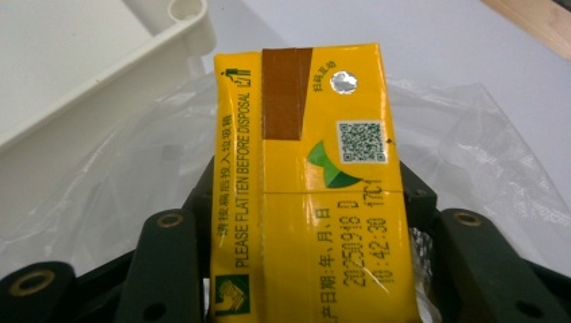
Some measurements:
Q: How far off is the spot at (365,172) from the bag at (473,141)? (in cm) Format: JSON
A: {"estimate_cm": 10.2}
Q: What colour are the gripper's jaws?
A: The gripper's jaws are black.
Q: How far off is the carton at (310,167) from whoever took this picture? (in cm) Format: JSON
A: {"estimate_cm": 7.3}
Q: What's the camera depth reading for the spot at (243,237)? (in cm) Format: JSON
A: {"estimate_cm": 7.0}
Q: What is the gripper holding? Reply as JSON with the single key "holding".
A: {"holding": "yellow drink carton"}
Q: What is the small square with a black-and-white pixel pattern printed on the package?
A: It is a QR code.
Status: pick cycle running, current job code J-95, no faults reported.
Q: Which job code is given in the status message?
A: J-95
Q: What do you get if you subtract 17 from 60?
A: Subtracting 17 from 60 gives 43.
